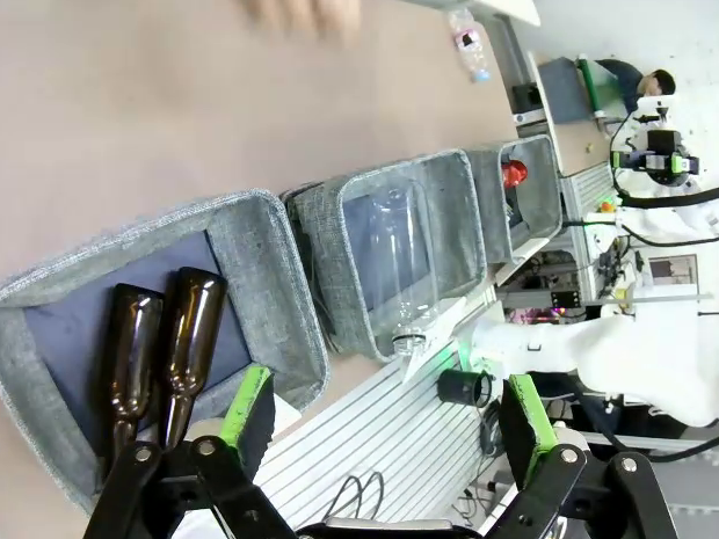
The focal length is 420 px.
Prompt: Estimate the distance between the camera and the spot at x=647, y=35. I need it in m.
Response: ~2.27 meters

Prompt: Which of the spot at x=17, y=423 and the spot at x=578, y=215 is at the front, depth-wise?
Response: the spot at x=17, y=423

Prompt: does the camera sit more than 1 meter from the spot at x=566, y=93
Response: yes

Prompt: distance from the spot at x=566, y=93 to the spot at x=96, y=57 (m)?
Response: ~1.89 meters

